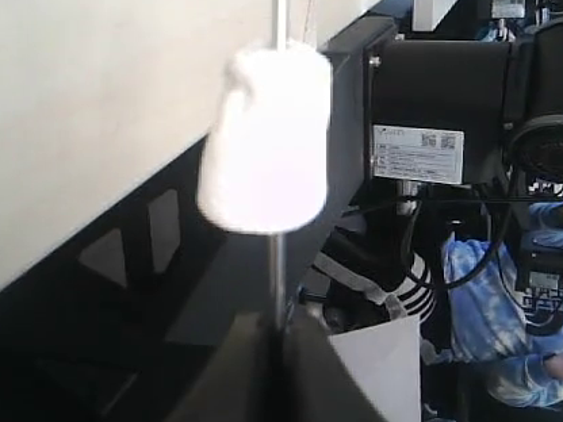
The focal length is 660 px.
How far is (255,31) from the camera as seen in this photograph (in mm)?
323

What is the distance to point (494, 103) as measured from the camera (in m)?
0.420

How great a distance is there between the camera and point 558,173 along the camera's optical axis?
0.418m

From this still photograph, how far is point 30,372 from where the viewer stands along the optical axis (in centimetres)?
19.5

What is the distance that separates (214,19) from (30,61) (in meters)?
0.115

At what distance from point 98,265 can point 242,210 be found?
13.2 centimetres

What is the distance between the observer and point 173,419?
0.267ft

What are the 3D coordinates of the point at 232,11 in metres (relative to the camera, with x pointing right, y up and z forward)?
(-0.022, 0.090, 0.297)

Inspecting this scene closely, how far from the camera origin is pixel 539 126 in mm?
396

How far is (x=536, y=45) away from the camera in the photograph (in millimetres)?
433

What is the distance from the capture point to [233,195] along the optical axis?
10.2cm

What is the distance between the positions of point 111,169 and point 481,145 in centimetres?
28.3

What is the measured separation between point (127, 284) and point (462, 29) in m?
1.336

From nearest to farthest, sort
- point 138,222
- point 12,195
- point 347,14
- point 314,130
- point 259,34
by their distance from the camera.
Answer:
1. point 314,130
2. point 12,195
3. point 138,222
4. point 259,34
5. point 347,14

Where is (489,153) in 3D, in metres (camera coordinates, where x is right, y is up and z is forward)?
(0.135, 0.038, 0.436)

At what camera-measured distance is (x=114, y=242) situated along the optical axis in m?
0.229

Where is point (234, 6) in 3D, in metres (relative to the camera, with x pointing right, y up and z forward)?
(-0.021, 0.093, 0.299)

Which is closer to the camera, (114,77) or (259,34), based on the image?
(114,77)

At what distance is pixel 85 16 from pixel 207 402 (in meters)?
0.153

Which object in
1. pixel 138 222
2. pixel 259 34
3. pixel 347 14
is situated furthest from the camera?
pixel 347 14

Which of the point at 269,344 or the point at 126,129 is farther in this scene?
the point at 126,129

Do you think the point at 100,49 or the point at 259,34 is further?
the point at 259,34
